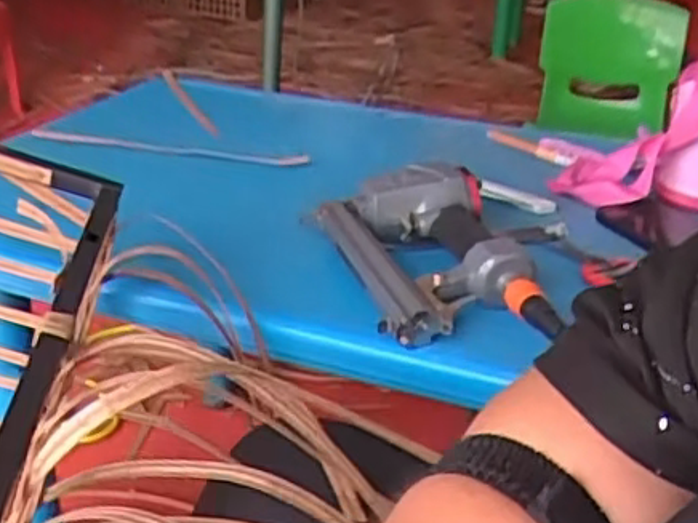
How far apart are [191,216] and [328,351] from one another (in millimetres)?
502

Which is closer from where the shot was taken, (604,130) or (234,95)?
(234,95)

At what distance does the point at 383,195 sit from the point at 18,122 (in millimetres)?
2181

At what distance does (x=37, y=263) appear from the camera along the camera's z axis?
0.720 meters

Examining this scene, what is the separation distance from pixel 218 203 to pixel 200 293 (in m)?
0.464

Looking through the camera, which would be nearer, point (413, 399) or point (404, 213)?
point (413, 399)

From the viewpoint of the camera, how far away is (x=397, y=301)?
2.281 feet

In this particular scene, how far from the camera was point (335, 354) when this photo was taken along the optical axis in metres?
0.681

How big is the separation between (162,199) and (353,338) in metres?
0.506

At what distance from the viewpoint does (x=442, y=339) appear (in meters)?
0.666

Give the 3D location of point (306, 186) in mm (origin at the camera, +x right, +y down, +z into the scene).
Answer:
(-50, -89, 1060)

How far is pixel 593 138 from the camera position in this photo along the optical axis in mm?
1902

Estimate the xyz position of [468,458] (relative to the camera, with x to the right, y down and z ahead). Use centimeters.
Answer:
(4.0, 6.7, 30.5)

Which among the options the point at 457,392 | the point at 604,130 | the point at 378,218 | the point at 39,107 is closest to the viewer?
the point at 457,392

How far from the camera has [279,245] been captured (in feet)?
3.917

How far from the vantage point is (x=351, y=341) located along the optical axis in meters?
0.679

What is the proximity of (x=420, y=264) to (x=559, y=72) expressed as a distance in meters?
1.272

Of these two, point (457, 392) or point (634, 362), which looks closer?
point (634, 362)

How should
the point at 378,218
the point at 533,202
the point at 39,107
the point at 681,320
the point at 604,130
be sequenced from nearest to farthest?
the point at 681,320, the point at 378,218, the point at 533,202, the point at 604,130, the point at 39,107

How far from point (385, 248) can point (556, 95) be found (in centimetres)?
123.7

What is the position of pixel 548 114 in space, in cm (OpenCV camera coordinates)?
(42.8, -31.6, 193.8)

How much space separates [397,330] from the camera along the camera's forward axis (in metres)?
0.660

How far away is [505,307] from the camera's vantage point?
0.705 metres
